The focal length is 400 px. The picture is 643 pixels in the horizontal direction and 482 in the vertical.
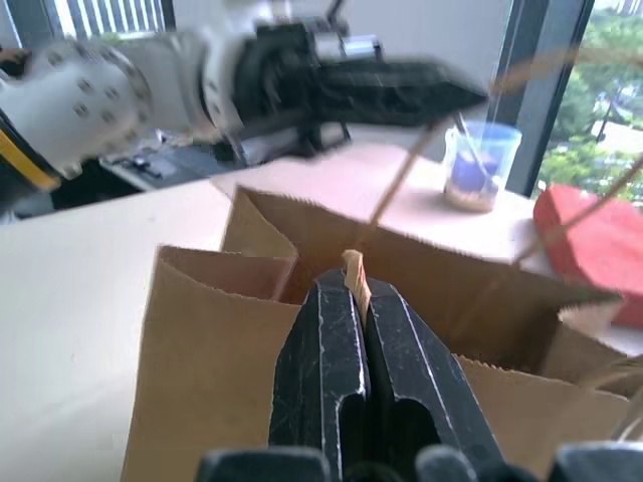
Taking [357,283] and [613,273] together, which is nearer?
[357,283]

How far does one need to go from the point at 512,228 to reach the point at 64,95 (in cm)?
53.8

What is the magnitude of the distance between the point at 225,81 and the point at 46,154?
10.6 cm

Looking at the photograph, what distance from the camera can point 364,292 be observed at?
0.260 ft

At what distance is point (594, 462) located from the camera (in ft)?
0.16

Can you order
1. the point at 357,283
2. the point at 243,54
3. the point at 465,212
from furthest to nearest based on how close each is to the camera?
the point at 465,212 > the point at 243,54 > the point at 357,283

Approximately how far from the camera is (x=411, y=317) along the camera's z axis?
7.3cm

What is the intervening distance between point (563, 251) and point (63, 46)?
1.587 ft

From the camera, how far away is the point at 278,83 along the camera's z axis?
190 mm

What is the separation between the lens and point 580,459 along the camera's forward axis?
4.7cm

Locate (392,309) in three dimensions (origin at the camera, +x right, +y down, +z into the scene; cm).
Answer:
(1.4, 1.3, 7.4)

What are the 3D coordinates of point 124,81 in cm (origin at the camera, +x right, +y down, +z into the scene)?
(-10.4, -8.6, 21.3)

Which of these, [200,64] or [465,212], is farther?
[465,212]

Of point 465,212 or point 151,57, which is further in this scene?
point 465,212

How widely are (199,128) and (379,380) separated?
20.2 centimetres

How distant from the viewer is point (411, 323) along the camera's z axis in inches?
2.80

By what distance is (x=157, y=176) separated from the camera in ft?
2.98

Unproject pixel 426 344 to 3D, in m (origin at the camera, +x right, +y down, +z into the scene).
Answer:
(0.019, 0.018, 0.067)

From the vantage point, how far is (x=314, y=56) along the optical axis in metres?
0.19

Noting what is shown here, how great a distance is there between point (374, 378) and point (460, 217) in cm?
55.8

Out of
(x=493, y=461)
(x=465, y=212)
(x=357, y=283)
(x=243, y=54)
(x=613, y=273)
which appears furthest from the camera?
(x=465, y=212)

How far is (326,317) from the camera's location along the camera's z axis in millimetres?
70
